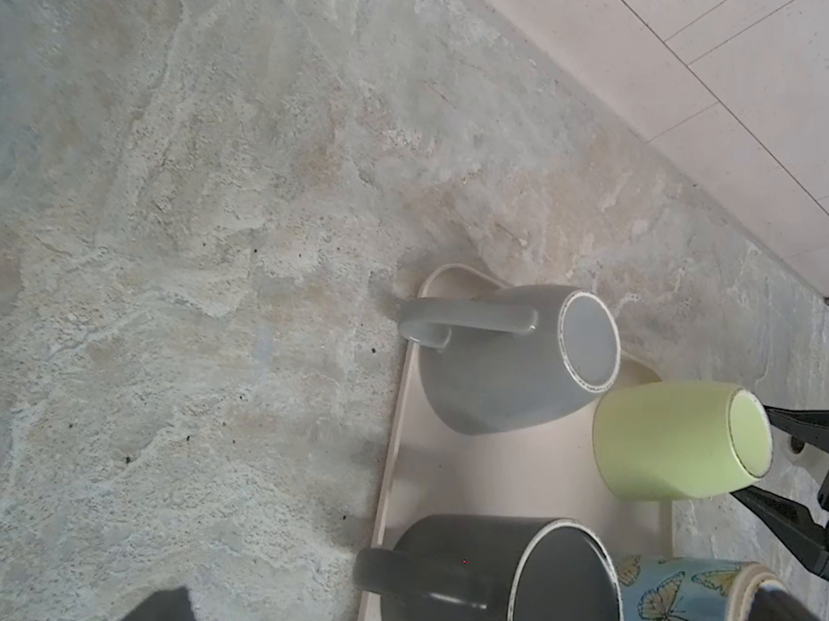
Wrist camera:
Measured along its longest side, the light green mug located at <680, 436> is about 12.3 centimetres.
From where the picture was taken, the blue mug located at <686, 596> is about 35.6 centimetres away.
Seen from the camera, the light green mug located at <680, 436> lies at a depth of 41.2 centimetres.
